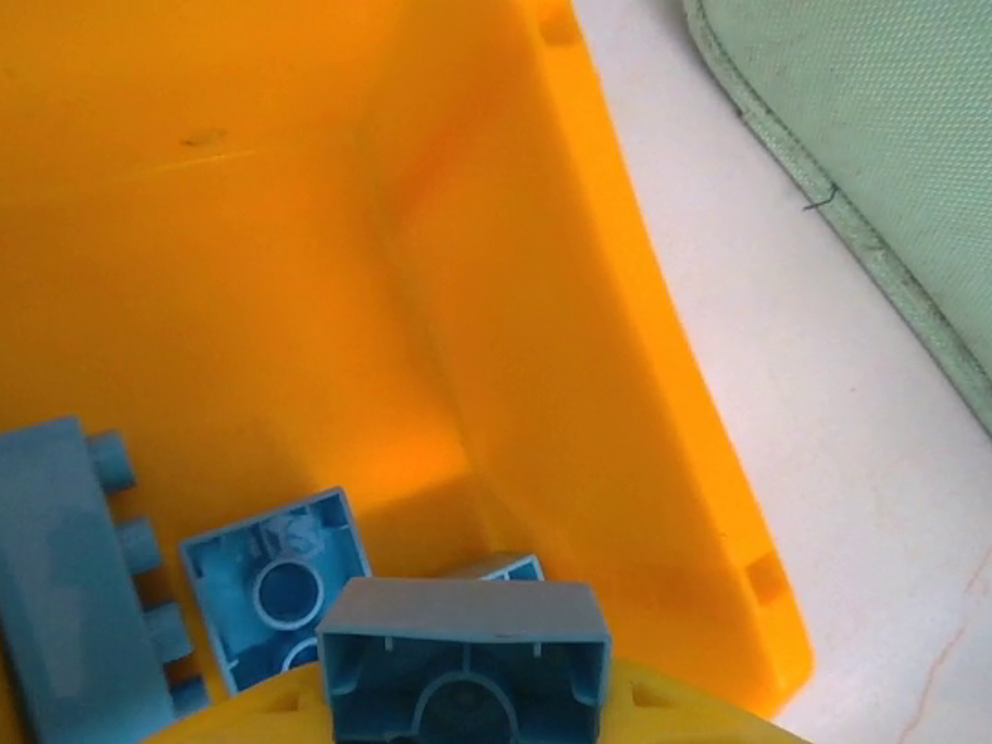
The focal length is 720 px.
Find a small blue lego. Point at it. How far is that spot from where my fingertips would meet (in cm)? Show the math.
Where the fingertips would meet: at (469, 707), depth ≈ 9.4 cm
Small blue lego: at (466, 686), depth ≈ 8.0 cm
Ahead = object depth − fingertip depth = 8.0 − 9.4 = -1.4 cm
Right of the fingertips ≈ -0.1 cm
Down from the fingertips ≈ -0.7 cm
Straight-line distance = √(ahead² + right² + down²) = √((-1.4)² + (-0.1)² + (-0.7)²) = 1.6 cm
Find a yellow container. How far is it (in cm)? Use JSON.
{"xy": [307, 246], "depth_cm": 16.4}
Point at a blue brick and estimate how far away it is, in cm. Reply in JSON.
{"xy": [55, 558], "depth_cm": 11.4}
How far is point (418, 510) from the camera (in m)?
0.17
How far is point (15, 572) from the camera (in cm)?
11.2
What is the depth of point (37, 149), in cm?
13.4
